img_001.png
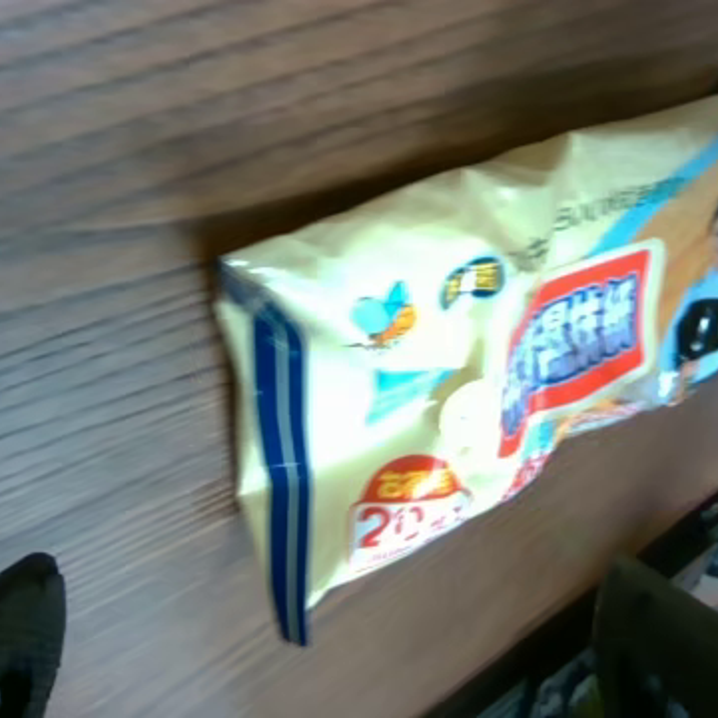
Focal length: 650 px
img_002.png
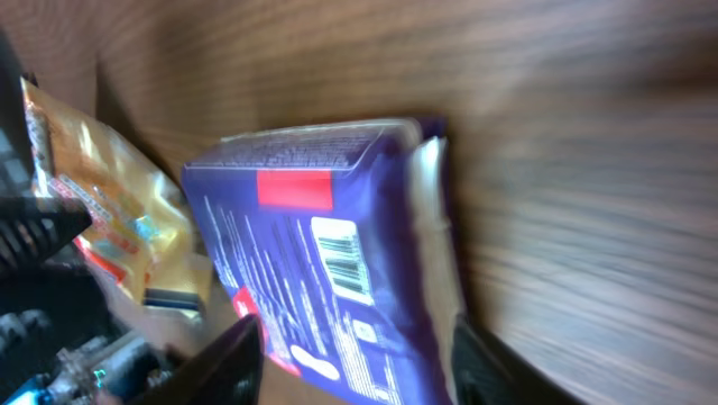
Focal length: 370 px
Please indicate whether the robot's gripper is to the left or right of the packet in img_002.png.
right
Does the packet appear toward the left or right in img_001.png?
right
